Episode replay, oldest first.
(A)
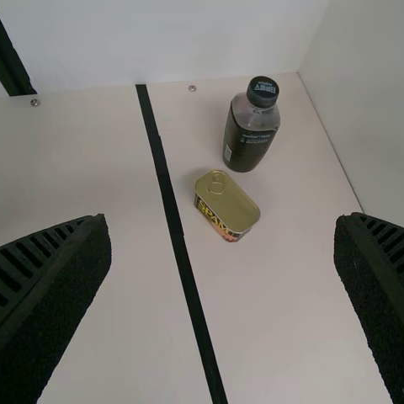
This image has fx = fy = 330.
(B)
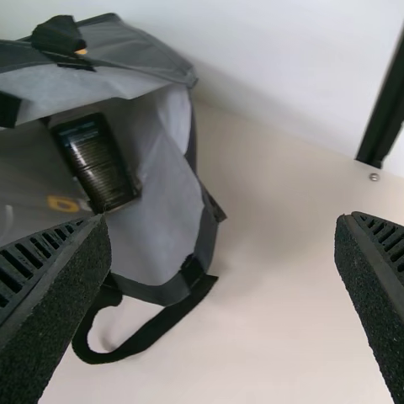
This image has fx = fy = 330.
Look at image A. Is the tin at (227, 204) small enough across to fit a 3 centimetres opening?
No.
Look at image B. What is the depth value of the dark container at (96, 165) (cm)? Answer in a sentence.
I'd estimate 39.4 centimetres.
